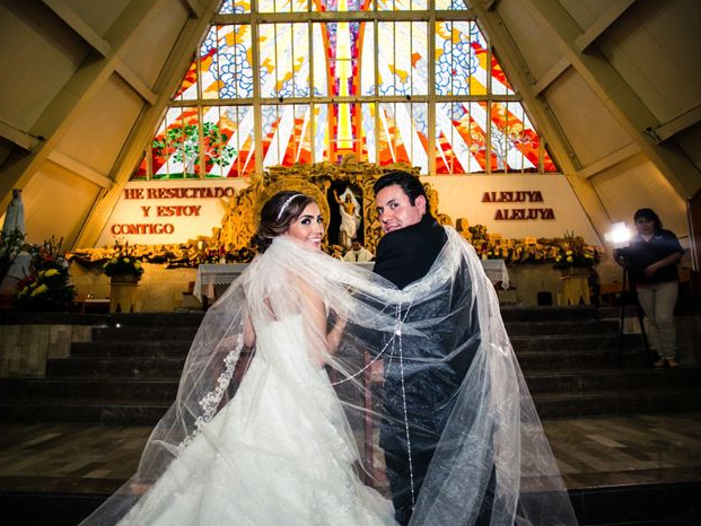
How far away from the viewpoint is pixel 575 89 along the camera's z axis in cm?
982

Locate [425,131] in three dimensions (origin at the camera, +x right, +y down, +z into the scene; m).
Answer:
(1.56, -2.76, 11.15)

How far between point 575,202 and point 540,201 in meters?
0.70

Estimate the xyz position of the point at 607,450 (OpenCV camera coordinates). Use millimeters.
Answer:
(1490, 1088, 3088)

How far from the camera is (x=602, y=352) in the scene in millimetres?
5061

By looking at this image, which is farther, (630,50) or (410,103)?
(410,103)

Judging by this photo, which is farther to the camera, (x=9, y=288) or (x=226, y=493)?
(x=9, y=288)

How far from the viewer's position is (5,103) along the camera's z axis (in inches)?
292

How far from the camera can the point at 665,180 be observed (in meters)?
8.83

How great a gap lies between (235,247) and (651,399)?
668 cm

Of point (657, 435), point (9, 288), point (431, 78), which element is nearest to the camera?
point (657, 435)

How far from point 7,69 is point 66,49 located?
3.32ft

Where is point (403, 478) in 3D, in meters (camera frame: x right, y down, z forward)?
(0.17, 0.69, 1.71)

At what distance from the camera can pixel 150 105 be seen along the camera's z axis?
35.5 ft

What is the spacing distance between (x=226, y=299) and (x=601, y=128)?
953 cm

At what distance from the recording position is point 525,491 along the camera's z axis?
1672 millimetres

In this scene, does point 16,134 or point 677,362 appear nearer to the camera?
point 677,362

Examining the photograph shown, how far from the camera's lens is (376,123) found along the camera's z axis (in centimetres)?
1111

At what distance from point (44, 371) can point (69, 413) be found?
90 cm

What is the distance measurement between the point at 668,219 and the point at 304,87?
24.2ft

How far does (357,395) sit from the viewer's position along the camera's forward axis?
1829 mm

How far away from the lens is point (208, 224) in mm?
10564

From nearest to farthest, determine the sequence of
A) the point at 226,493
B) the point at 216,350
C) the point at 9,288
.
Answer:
the point at 226,493 → the point at 216,350 → the point at 9,288
